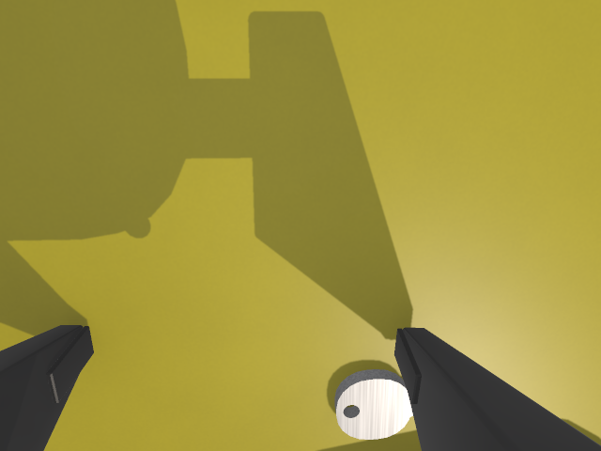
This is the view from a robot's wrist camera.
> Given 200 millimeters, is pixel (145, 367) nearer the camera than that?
yes
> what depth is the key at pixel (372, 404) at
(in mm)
~100 millimeters
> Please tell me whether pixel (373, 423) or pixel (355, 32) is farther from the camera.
pixel (373, 423)
